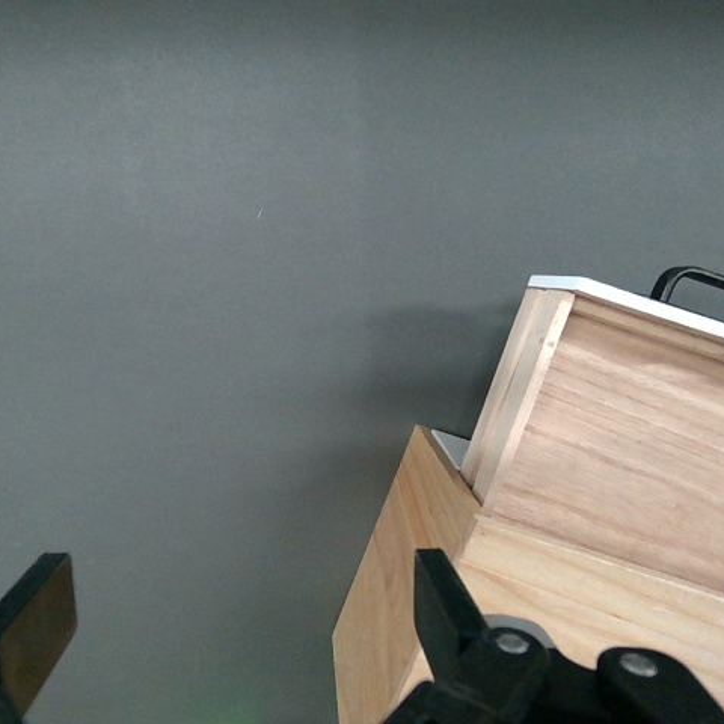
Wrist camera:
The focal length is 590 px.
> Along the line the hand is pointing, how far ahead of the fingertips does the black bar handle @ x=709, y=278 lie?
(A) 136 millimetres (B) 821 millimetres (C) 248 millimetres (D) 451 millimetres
C
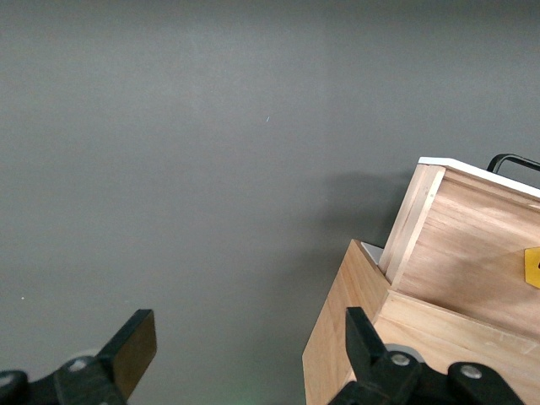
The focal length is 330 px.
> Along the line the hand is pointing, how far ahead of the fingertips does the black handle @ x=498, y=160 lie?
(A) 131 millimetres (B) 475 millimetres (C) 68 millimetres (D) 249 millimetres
D
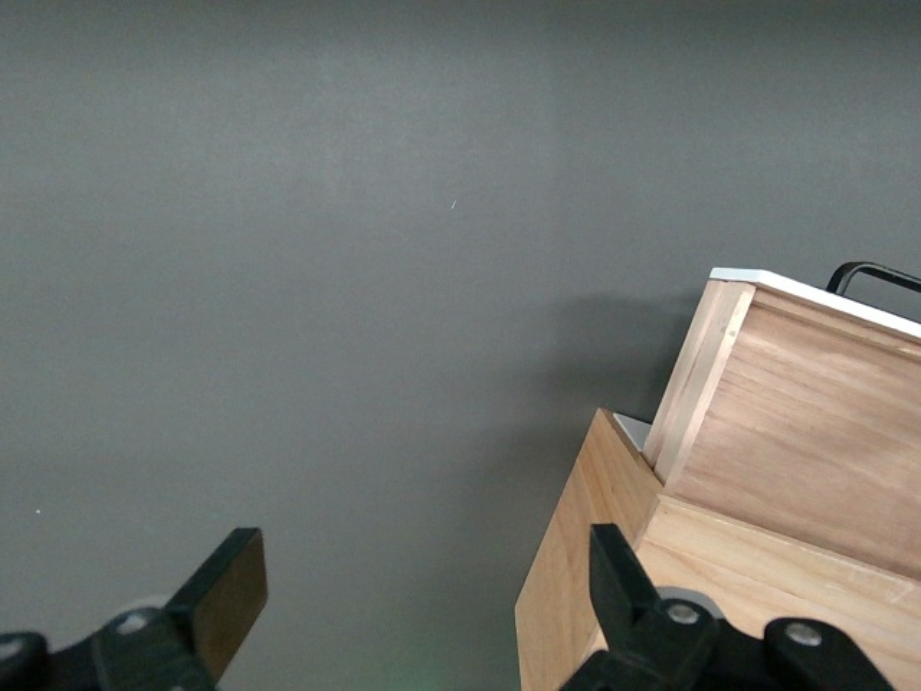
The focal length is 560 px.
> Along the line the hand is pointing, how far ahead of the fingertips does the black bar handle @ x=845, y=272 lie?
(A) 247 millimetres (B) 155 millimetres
A
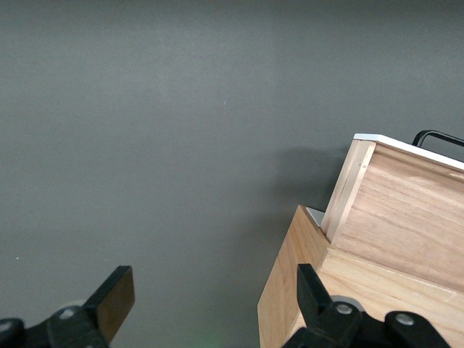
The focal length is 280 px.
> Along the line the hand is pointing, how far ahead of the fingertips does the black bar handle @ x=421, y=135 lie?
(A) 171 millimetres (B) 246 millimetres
B
